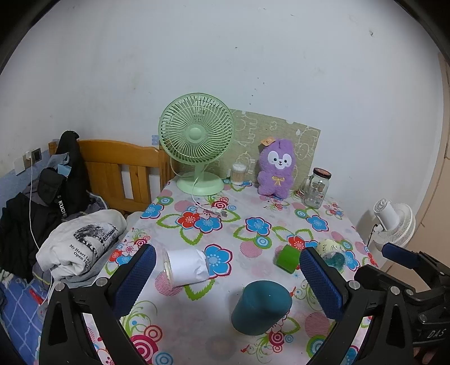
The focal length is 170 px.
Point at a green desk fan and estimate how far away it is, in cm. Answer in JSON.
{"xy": [197, 140], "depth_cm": 45.6}
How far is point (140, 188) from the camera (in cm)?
76.0
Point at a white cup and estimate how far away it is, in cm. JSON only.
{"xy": [186, 267], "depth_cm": 26.3}
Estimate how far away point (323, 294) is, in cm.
7.1
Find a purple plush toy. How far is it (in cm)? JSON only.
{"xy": [277, 168], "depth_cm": 60.3}
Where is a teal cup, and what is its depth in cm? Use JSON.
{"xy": [261, 307], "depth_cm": 16.8}
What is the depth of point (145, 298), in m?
0.247
